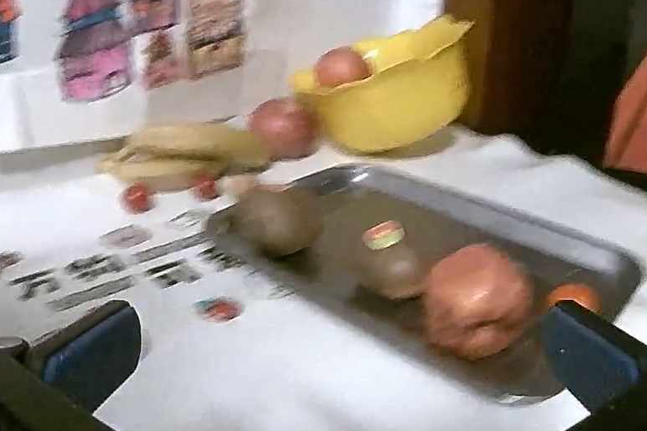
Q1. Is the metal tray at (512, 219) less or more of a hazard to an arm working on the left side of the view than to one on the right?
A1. less

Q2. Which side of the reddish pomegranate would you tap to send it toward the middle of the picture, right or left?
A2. right

